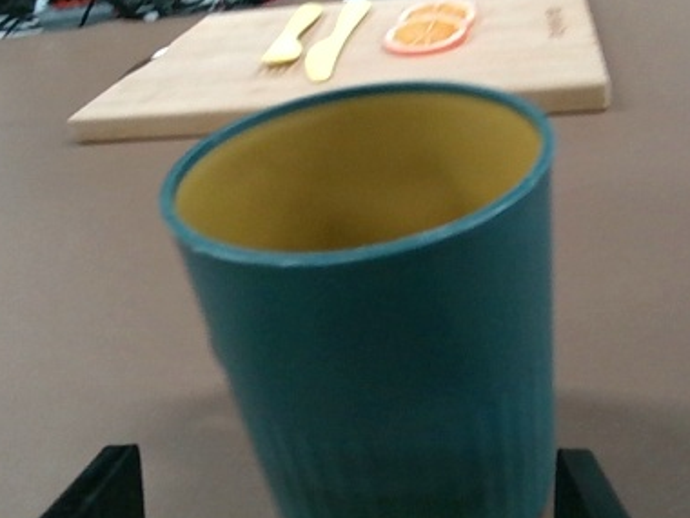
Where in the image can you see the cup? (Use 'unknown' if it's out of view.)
(367, 324)
